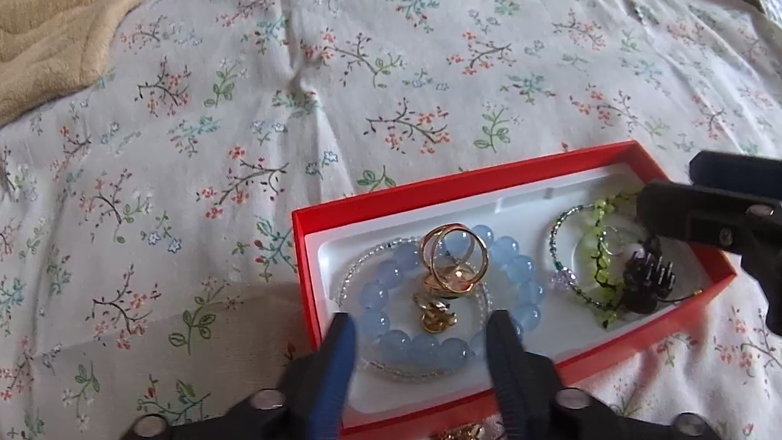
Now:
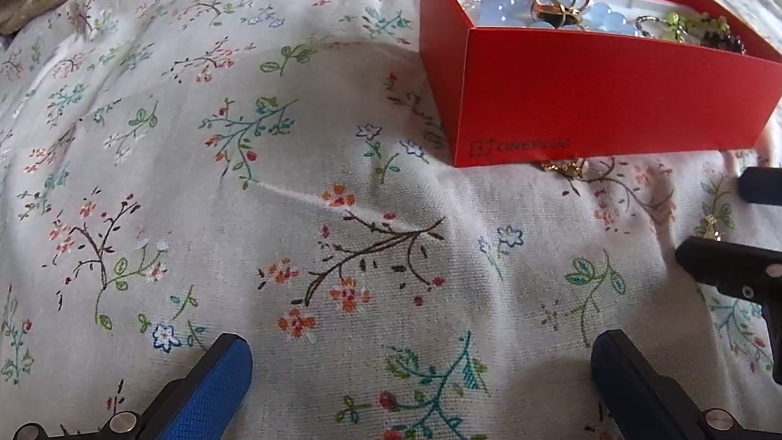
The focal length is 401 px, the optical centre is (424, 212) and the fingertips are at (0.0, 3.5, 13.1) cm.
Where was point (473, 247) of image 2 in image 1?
out of view
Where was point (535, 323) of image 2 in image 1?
out of view
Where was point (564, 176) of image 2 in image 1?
out of view
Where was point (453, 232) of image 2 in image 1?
out of view
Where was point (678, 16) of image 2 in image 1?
[605, 202]
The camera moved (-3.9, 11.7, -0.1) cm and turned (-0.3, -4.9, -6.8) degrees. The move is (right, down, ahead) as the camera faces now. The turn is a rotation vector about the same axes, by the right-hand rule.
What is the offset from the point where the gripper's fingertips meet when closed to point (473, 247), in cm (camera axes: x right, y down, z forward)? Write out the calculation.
Match in image 1: out of view, so can't triangulate
Depth by eye ≈ 12.5 cm
Right of the camera = (x − centre x) × depth ÷ focal length = (473 − 424) × 12.5 ÷ 401 = 1.5 cm
Down from the camera = (y − centre y) × depth ÷ focal length = (247 − 212) × 12.5 ÷ 401 = 1.1 cm
From the fingertips = (right, down, depth) − fingertips = (1.5, 1.1, 12.5) − (0.0, 3.5, 13.1) = (1.5, -2.4, -0.6) cm
Between the fingers? no
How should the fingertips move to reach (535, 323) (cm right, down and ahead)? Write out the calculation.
Match in image 1: out of view, so can't triangulate
Depth by eye ≈ 11.4 cm
Right of the camera ≈ 3.3 cm
Down from the camera ≈ 3.3 cm
From the fingertips = (right, down, depth) − fingertips = (3.3, 3.3, 11.4) − (0.0, 3.5, 13.1) = (3.3, -0.2, -1.7) cm
Between the fingers? maybe
